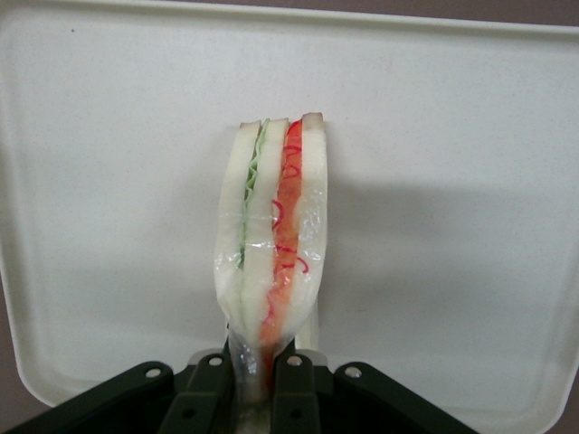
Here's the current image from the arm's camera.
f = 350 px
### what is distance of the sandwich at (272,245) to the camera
Looks like 14.2 cm.

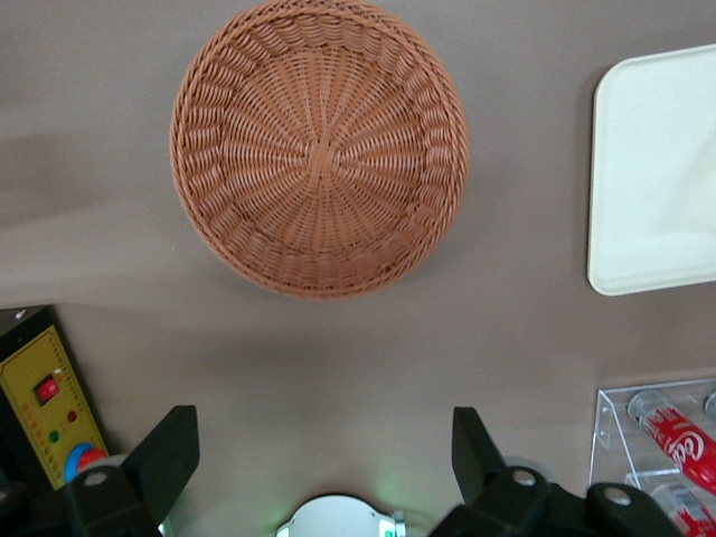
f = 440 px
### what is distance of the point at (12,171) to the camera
Looks like 48.1 cm.

